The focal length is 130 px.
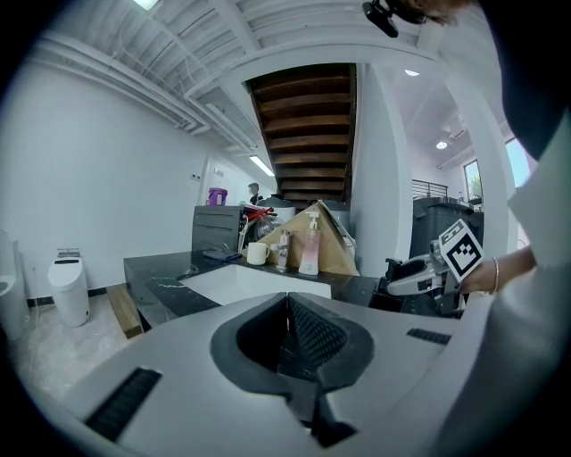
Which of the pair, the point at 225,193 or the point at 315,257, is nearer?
the point at 315,257

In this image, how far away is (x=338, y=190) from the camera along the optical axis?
2.241 metres

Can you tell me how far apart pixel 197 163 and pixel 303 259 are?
2591 mm

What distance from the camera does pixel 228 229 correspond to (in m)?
0.876

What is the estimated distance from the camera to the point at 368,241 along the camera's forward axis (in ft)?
4.036

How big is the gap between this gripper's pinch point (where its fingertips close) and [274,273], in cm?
43.7

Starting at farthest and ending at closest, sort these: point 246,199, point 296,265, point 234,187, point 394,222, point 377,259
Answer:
point 246,199, point 234,187, point 377,259, point 394,222, point 296,265

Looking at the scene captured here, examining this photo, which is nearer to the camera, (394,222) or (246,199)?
(394,222)

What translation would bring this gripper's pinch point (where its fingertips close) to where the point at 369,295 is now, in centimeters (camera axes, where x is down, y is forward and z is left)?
(15.3, 24.0, -24.7)

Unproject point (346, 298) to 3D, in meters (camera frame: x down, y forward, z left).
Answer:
(0.199, 0.339, -0.171)

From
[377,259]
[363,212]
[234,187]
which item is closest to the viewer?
[377,259]

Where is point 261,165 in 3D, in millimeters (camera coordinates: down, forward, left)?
(-1580, 3176, 612)

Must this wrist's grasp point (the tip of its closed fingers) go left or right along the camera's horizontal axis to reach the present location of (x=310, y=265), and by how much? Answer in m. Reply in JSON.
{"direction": "right", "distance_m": 0.087}

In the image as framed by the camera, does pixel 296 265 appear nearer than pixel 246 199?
Yes

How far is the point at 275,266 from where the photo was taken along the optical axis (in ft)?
1.960

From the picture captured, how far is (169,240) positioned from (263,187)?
324.0 centimetres

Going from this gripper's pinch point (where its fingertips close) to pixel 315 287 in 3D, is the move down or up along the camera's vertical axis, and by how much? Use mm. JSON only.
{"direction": "down", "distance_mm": 140}

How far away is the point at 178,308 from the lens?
202 millimetres

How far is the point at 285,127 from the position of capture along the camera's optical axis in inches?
61.34

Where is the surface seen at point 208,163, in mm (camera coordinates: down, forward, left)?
(-1259, 2265, 1513)

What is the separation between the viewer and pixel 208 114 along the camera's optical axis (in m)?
1.431

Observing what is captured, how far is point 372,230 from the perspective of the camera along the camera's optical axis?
112.3cm

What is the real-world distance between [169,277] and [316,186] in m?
2.361

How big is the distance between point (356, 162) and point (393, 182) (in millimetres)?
1452

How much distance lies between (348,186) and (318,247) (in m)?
2.112

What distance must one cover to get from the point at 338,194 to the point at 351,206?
0.330 metres

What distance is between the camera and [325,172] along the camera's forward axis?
2.052 m
